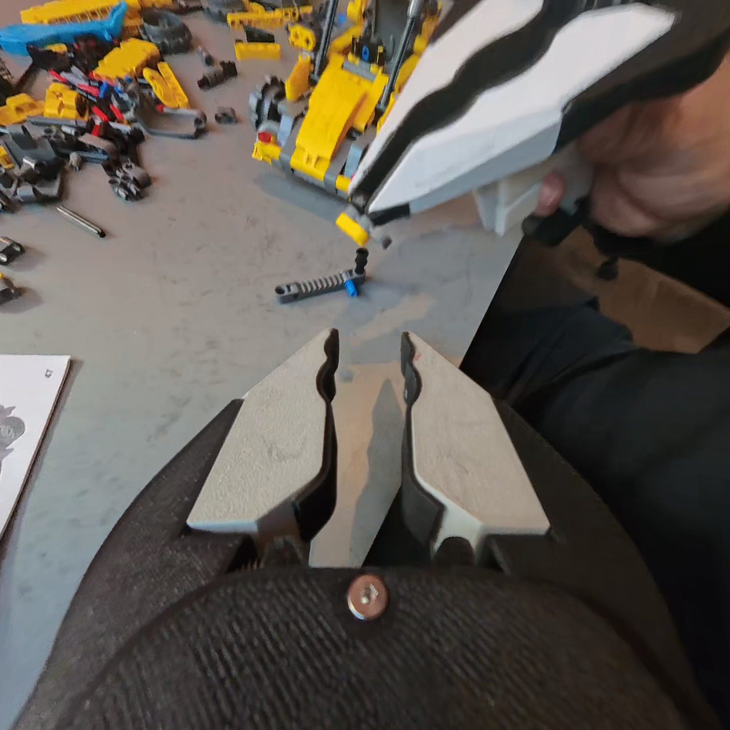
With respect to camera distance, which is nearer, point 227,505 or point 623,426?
point 227,505

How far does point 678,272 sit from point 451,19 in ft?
0.686

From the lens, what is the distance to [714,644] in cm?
10.8

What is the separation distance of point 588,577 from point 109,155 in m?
0.313

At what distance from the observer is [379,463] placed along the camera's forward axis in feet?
0.531

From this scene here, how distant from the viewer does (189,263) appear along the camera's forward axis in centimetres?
19.8

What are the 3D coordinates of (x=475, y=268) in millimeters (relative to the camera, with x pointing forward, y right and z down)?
(226, 76, -66)

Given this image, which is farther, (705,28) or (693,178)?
(693,178)

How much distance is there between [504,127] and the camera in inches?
3.98

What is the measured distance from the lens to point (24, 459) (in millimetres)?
143

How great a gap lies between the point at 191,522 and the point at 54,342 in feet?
0.538

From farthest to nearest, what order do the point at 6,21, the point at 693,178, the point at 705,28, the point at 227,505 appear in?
the point at 6,21
the point at 693,178
the point at 705,28
the point at 227,505

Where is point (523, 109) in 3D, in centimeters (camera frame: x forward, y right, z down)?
(10.0, 4.8, -7.8)

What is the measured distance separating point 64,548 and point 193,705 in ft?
0.449

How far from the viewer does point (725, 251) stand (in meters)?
0.195

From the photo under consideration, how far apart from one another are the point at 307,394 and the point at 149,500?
4.3 cm

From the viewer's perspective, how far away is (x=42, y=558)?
130 millimetres

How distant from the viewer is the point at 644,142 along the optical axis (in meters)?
0.133

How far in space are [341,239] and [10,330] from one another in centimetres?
18.2

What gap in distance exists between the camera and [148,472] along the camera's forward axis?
0.148m

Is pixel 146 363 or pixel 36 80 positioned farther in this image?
pixel 36 80

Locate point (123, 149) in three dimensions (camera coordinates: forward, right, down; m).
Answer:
(0.226, -0.161, -0.144)

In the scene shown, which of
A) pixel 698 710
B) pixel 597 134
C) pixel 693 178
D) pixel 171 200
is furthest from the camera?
pixel 171 200
